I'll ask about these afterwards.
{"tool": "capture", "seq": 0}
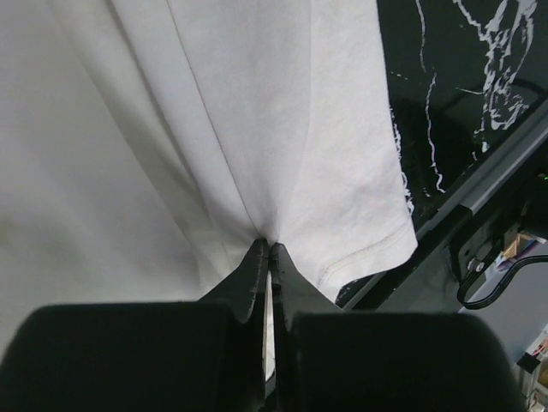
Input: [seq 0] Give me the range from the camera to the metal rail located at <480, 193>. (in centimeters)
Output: 27.0 cm
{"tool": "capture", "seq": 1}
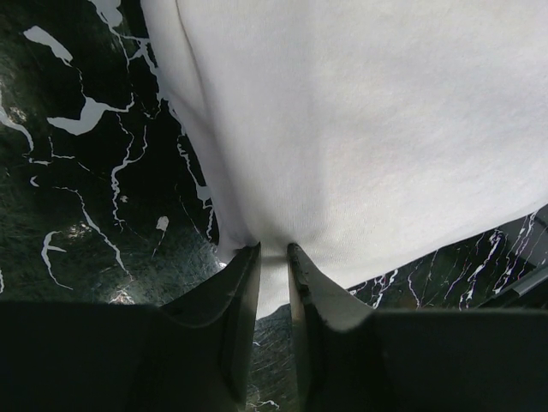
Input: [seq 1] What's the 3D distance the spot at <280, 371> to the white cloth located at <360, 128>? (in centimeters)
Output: 18.7 cm
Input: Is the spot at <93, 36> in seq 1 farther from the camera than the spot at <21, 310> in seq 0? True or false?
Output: False
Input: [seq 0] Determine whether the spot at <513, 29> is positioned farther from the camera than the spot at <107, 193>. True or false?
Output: True
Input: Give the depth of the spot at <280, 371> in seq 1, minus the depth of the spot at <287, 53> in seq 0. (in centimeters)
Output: 11.2 cm
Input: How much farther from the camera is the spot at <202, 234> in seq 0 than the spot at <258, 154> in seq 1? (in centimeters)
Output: 2.7 cm
